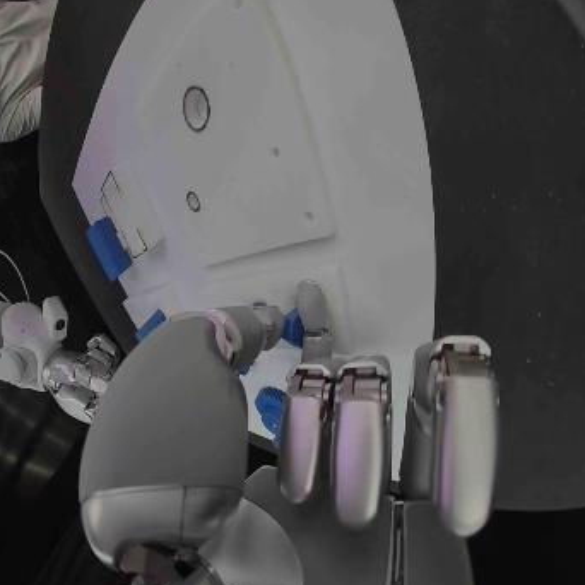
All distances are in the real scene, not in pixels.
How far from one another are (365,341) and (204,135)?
0.145m

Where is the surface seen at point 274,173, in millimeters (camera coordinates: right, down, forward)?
(-9, -50, 117)

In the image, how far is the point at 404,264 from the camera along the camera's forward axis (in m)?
0.118

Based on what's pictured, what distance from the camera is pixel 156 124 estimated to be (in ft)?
0.435

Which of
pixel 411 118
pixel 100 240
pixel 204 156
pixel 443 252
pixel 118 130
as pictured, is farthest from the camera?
pixel 100 240

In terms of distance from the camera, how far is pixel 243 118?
0.357 feet

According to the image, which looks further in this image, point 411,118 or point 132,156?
point 132,156

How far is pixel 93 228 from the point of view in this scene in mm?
201

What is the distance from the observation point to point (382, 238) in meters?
0.117

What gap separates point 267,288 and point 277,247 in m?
0.029

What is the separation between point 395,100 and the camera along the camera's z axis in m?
0.086

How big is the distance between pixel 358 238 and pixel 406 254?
0.087 feet

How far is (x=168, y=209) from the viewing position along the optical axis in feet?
0.572

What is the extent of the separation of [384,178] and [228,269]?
0.401 feet

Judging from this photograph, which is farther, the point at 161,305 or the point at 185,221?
the point at 161,305

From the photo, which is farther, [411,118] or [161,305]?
[161,305]

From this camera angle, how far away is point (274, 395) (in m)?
0.221

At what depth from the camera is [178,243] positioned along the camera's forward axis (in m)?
0.190

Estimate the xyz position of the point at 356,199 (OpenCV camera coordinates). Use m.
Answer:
(0.033, -0.038, 0.113)

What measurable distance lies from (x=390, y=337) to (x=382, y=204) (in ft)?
0.224

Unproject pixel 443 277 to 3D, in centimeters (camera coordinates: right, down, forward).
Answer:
(8.3, -0.9, 11.3)

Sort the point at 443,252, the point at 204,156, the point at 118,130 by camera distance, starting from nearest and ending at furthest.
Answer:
the point at 443,252, the point at 204,156, the point at 118,130
